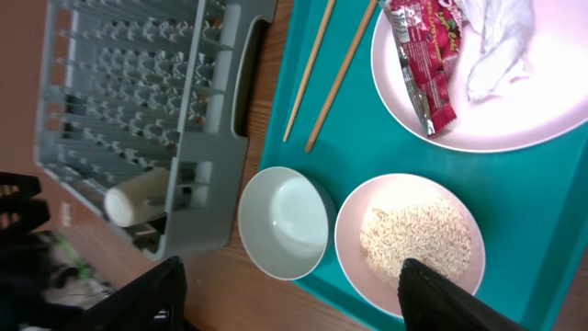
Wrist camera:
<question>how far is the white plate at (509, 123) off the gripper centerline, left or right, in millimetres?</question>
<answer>175 mm right, more or less.</answer>
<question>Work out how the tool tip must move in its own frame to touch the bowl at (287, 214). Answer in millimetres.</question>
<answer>Go 7 mm left, 136 mm down and 235 mm forward.</answer>
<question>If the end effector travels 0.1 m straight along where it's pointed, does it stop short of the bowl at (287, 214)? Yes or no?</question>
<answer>Yes.</answer>
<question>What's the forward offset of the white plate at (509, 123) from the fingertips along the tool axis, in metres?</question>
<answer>Close to 0.160 m.</answer>
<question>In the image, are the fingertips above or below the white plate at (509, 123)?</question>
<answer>In the image, the fingertips are below the white plate at (509, 123).</answer>
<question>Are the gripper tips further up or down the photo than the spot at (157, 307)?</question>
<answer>The gripper tips are further up in the photo.</answer>
